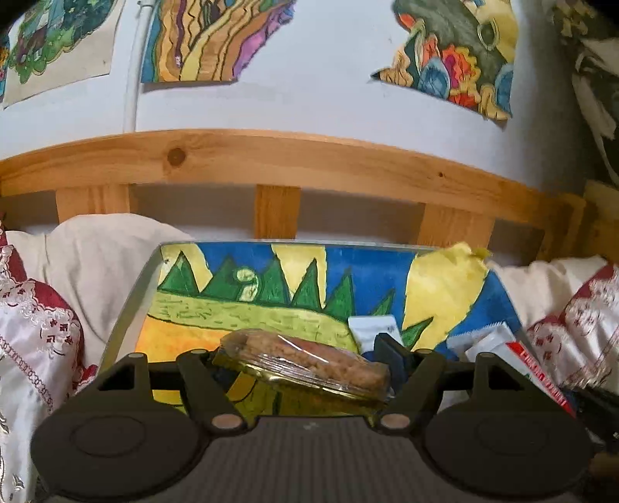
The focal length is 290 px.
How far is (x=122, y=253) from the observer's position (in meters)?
0.245

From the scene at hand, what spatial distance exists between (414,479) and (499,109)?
48.1cm

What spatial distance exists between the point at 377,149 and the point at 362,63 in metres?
0.134

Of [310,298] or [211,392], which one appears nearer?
[211,392]

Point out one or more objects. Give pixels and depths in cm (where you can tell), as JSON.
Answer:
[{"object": "small white packet", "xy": [371, 329]}, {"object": "clear-wrapped cereal bar", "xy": [305, 361]}, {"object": "painted board", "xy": [270, 298], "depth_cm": 26.7}, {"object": "white wrapper", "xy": [483, 341]}, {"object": "cream pillow", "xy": [96, 252], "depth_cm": 23.0}, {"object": "wooden bed rail", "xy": [279, 158], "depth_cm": 26.6}]

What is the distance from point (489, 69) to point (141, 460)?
51.7cm

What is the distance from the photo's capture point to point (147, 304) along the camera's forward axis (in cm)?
23.9

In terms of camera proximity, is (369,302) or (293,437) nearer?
(293,437)

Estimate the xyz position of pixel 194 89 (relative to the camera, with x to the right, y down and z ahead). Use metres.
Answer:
(-0.142, -0.216, 0.275)

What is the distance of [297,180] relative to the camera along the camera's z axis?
0.278 metres

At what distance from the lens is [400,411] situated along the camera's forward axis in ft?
0.205

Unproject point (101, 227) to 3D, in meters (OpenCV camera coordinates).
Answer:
(-0.220, -0.043, 0.240)

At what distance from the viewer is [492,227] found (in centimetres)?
32.9

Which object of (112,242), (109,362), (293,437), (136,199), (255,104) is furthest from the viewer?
(255,104)

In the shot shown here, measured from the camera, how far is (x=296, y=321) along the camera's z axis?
0.252 metres

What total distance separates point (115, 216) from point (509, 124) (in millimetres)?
558

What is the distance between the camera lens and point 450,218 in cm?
31.5

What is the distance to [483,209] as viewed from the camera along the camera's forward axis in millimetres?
314
